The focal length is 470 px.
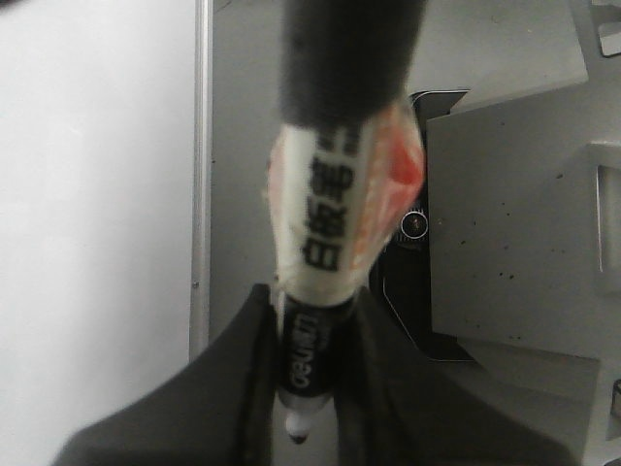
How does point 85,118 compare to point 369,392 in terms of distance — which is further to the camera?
point 85,118

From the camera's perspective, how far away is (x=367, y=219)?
8.0cm

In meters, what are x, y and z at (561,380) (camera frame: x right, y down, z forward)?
(0.339, 0.229, 0.651)

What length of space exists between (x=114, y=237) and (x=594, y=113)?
47.5 centimetres

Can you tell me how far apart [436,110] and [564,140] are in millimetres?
448

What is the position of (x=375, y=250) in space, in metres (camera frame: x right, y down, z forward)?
(0.012, 0.008, 0.091)

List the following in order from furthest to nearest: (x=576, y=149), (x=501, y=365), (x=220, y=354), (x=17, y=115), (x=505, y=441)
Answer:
(x=501, y=365)
(x=576, y=149)
(x=17, y=115)
(x=220, y=354)
(x=505, y=441)

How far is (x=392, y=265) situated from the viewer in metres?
0.943

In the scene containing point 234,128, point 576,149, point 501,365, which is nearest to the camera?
point 576,149

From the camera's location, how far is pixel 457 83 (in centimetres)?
111.3

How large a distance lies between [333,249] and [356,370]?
28mm

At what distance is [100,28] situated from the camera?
0.298 meters

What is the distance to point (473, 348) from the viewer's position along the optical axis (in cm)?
83.8

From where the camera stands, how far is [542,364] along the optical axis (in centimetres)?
64.3

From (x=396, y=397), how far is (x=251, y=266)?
3.369 feet

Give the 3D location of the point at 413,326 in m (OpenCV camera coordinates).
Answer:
(0.200, 0.224, 0.930)

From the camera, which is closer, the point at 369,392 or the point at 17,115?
the point at 369,392

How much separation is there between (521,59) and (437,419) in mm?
1193

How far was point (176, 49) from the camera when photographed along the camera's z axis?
348 millimetres

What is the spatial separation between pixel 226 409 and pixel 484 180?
0.679 m

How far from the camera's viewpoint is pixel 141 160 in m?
0.327

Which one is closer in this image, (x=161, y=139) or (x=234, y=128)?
(x=161, y=139)

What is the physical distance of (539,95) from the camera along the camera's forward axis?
1.885 feet
